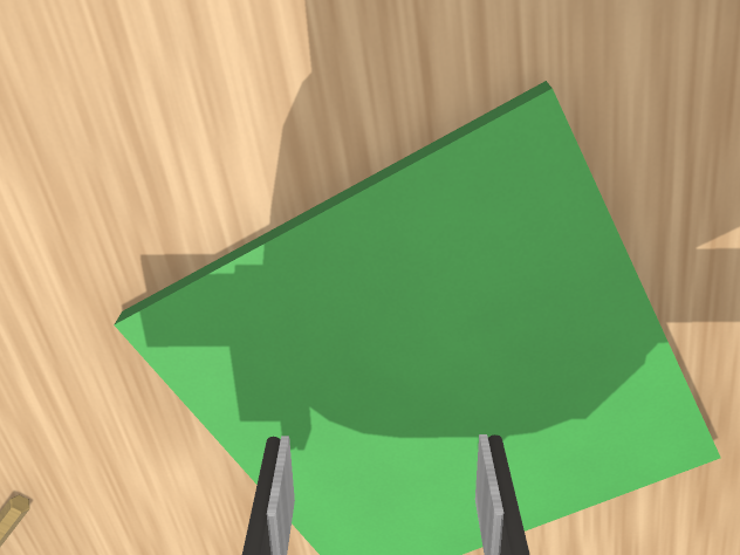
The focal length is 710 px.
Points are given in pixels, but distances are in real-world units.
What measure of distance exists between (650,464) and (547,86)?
92 mm

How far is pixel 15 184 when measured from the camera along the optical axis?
137 millimetres

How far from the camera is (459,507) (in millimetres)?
170

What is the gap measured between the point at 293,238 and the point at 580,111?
0.189ft

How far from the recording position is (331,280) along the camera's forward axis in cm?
14.0

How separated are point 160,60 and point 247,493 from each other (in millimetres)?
105

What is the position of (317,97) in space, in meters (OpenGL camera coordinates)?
(-0.009, 0.032, -0.128)

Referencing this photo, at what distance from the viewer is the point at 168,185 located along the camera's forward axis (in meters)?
0.14

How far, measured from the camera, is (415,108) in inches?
5.06

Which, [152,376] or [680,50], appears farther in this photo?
[152,376]

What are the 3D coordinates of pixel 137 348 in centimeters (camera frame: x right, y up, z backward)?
(-4.8, -1.5, -14.8)

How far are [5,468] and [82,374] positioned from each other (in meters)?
0.04

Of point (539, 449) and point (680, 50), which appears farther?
point (539, 449)

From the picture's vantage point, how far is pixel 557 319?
0.14 m

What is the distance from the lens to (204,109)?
0.13 meters

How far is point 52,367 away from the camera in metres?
0.16

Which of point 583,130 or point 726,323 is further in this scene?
point 726,323
